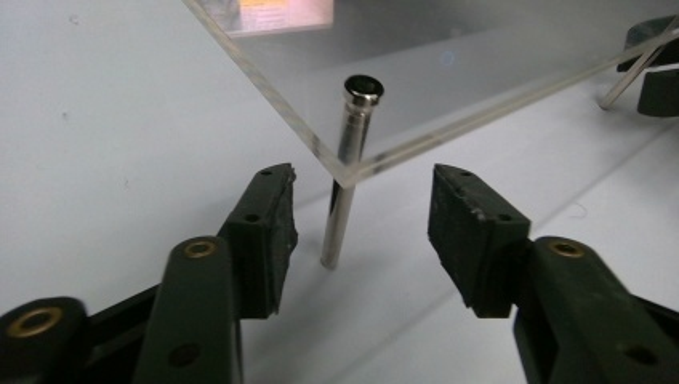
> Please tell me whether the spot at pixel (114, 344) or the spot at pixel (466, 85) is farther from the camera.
spot at pixel (466, 85)
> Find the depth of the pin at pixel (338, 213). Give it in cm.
9.9
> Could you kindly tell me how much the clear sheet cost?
Sorry, the photo can't show that.
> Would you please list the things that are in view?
In view are black gripper fingers, a clear sheet, metal rods, a dark object at the upper right, a pink and orange patch and a pale surface.
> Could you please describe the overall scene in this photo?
A black two-fingered gripper is open around a shiny metal pin near the corner of a clear, transparent sheet. The surface behind is pale and plain, with another thin metal rod and a dark object at the upper right. A patch of pink and orange shows near the top of the photo.
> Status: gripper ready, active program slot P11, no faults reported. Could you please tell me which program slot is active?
Program slot P11.
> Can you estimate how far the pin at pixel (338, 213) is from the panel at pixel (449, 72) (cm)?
13.7
